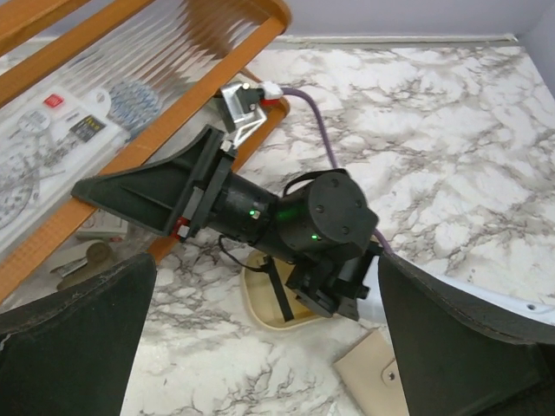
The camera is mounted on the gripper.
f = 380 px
- how far past pixel column 79, row 312 is pixel column 304, row 232, depth-wise
In m, please. Answer in JSON.
- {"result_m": 0.208}
- If I'm looking through this camera, how far away is pixel column 349, row 136 in m? Answer in JSON.
- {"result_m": 0.601}
- Need depth of pixel column 193, row 366 from the camera. In m, please. Answer in JSON.
- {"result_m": 0.424}
- Is pixel column 479, row 385 nearer to the point the photo was taken from than pixel column 415, row 236? Answer in JSON.
- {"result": true}
- What's the distance from my viewpoint to pixel column 336, row 111 in m? Answer in JSON.
- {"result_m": 0.613}
